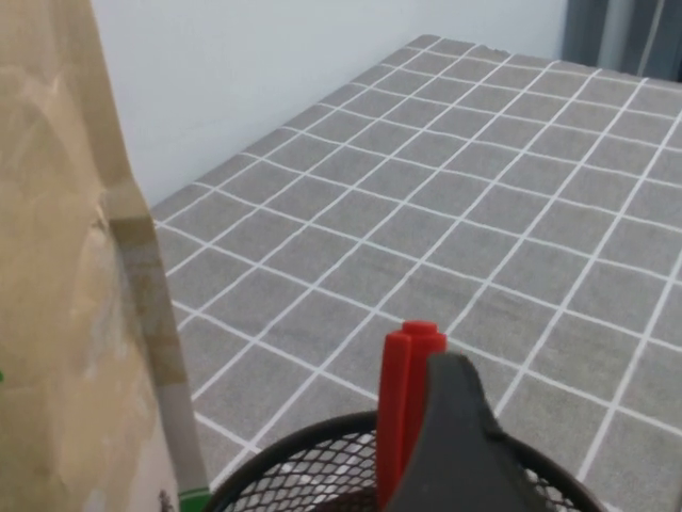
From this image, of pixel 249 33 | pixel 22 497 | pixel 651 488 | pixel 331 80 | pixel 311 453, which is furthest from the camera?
pixel 331 80

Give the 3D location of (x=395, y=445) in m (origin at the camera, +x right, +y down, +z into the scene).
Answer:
(0.012, 0.037, 0.131)

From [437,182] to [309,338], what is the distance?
15.9 centimetres

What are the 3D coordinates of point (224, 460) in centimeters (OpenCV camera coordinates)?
(-4.4, 7.8, 25.9)

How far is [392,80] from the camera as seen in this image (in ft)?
1.82

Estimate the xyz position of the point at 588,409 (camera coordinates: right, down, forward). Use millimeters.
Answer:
(104, 59, 267)

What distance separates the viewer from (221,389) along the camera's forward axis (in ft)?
0.95

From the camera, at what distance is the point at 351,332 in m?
0.31

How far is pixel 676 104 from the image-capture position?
480 mm

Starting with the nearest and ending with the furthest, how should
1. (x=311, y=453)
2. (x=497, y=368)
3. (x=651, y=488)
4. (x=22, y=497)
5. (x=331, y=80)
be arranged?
(x=22, y=497) < (x=311, y=453) < (x=651, y=488) < (x=497, y=368) < (x=331, y=80)

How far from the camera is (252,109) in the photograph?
47.6 cm

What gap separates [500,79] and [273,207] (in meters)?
0.25

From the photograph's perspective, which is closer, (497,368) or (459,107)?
(497,368)

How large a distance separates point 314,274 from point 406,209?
0.08 m

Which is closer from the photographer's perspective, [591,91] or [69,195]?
[69,195]

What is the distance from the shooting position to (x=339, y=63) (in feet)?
1.78

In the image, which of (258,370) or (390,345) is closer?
(390,345)

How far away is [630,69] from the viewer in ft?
3.42

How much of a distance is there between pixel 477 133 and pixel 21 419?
40.3 centimetres

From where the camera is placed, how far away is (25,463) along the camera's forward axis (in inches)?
4.71

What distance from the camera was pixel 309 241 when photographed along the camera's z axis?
14.77 inches

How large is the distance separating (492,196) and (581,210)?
51 mm

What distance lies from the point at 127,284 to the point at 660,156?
0.38 meters
